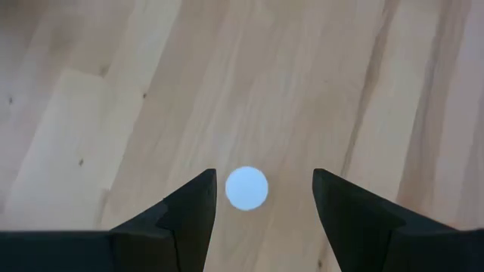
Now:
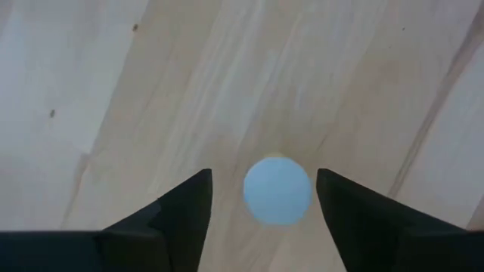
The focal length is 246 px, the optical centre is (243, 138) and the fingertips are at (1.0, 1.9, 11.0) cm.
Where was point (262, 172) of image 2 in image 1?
[239, 181]
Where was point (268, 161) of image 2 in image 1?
[240, 171]
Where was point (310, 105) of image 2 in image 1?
[271, 135]
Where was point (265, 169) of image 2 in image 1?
[241, 179]
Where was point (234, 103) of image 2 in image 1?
[217, 142]
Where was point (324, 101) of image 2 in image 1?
[279, 132]
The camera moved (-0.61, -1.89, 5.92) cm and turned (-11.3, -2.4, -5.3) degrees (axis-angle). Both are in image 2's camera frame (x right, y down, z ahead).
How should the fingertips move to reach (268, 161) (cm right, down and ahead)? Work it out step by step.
Same point in image 1: (240, 171)
Lens distortion: small
Corrected for the turn = (240, 171) rotated by (11.3, 2.4, 5.3) degrees = (250, 122)
Parallax in y = 122 - 161 = -39 px
Pixels from centre = 122 - 138 = -16 px
Depth = (focal length * move down - pixels from centre * move ahead) / parallax = (246 * (-1.89) - (-16) * 5.92) / (-39) = (-464.94 - (-94.72)) / (-39) = -370.22 / (-39) = 9.5 cm
Right of the camera = (x - centre x) * depth / focal length = (268 - 243) * 9.5 / 246 = 1.0 cm
Down from the camera = (y - centre y) * depth / focal length = (161 - 138) * 9.5 / 246 = 0.9 cm
From the fingertips = (right, down, depth) - fingertips = (1.0, 0.9, 9.5) - (1.0, 1.9, 11.0) = (0.0, -1.0, -1.5) cm
Between the fingers? maybe
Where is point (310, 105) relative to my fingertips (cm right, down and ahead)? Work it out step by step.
Same point in image 1: (271, 135)
Lens distortion: small
Corrected for the turn = (271, 135) rotated by (11.3, 2.4, 5.3) degrees = (285, 89)
Parallax in x = 285 - 310 = -25 px
Pixels from centre = 285 - 243 = 42 px
Depth = (focal length * move right - pixels from centre * move ahead) / parallax = (246 * (-0.61) - 42 * 5.92) / (-25) = (-150.06 - 248.64) / (-25) = -398.7 / (-25) = 15.9 cm
Right of the camera = (x - centre x) * depth / focal length = (310 - 243) * 15.9 / 246 = 4.3 cm
Down from the camera = (y - centre y) * depth / focal length = (105 - 138) * 15.9 / 246 = -2.1 cm
From the fingertips = (right, down, depth) - fingertips = (4.3, -2.1, 15.9) - (1.0, 1.9, 11.0) = (3.3, -4.0, 4.9) cm
Between the fingers? no
